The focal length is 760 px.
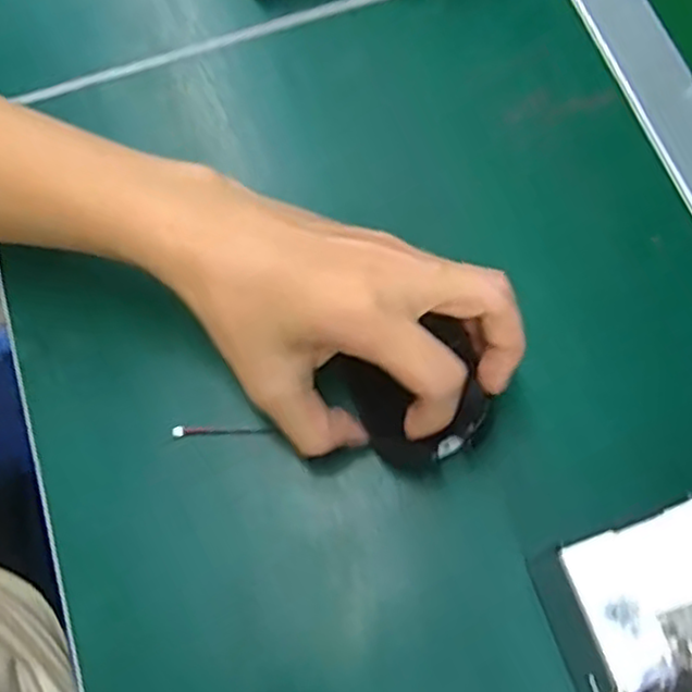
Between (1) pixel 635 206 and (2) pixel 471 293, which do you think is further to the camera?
(1) pixel 635 206

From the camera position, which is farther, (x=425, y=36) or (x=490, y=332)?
(x=425, y=36)

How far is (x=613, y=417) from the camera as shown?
0.355 meters

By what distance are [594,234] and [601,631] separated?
0.209 meters

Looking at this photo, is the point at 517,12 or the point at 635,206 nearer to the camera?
the point at 635,206

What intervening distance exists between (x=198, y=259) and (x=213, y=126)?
5.85 inches

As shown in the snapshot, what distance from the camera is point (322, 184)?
41.4 centimetres

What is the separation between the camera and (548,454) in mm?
358

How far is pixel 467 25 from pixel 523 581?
309 mm

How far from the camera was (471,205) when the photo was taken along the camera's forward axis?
0.397m

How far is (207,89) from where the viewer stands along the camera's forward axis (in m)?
0.432

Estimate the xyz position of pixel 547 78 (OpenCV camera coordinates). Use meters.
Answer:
(0.113, -0.149, 0.417)

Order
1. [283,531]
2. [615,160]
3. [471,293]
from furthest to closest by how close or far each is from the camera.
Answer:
[615,160], [283,531], [471,293]

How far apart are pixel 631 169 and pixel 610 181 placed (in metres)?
0.012

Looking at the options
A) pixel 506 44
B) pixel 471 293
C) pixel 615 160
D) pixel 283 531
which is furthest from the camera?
pixel 506 44

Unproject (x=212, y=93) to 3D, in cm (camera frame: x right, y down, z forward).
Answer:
(-7.5, -14.3, 43.1)

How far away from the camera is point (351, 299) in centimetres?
28.7

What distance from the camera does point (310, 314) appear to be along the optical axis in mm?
294

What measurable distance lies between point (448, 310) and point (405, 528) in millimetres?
113

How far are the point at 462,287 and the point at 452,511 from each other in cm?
11.8

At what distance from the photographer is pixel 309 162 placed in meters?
0.416

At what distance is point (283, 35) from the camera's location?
0.441 meters

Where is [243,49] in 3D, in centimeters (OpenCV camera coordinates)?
(-5.9, -17.1, 43.9)
